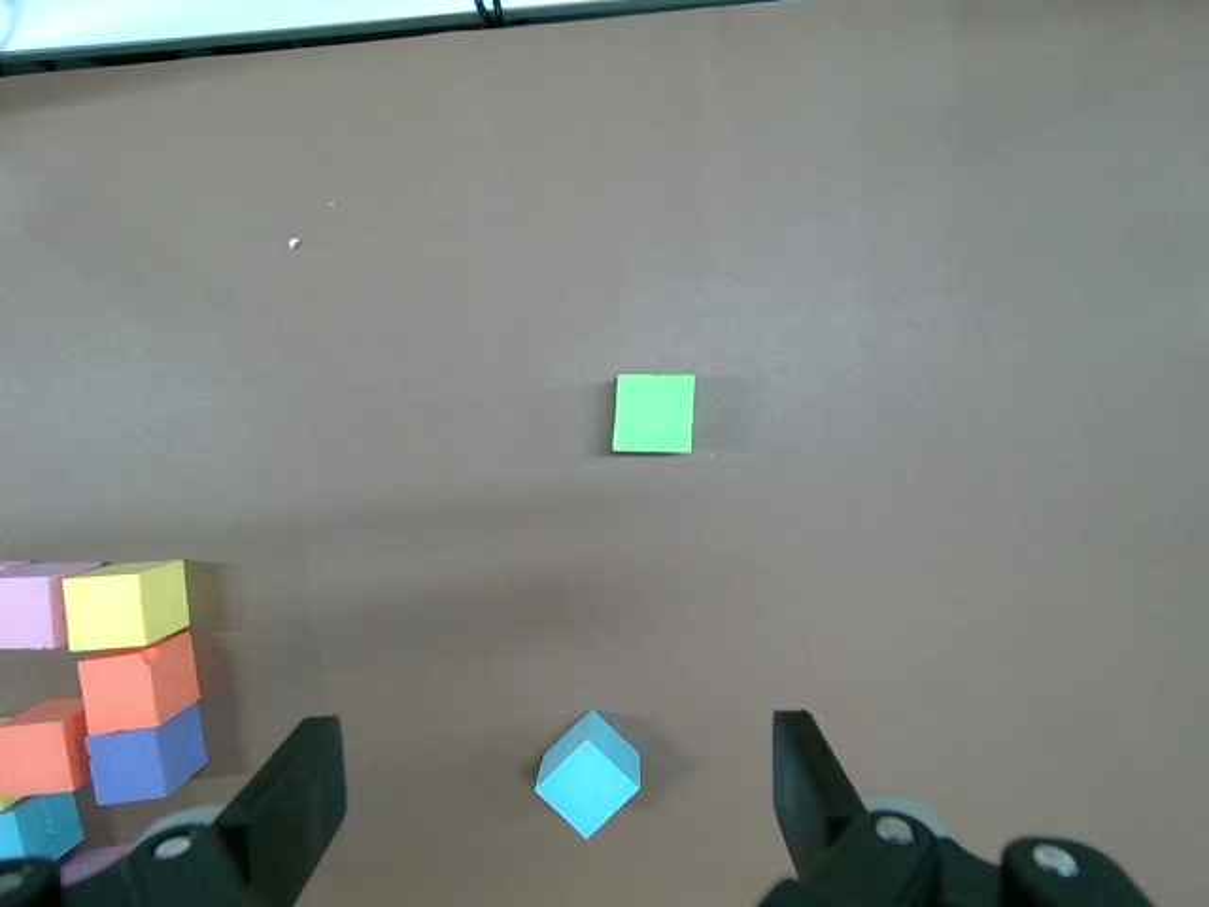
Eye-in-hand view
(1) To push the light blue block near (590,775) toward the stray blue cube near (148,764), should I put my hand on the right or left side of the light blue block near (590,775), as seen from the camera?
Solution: Right.
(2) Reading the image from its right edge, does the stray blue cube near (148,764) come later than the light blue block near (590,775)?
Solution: Yes.
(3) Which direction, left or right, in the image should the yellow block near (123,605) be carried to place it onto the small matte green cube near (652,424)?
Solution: Right.
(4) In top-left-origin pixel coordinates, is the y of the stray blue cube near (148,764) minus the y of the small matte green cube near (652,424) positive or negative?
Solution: Positive.
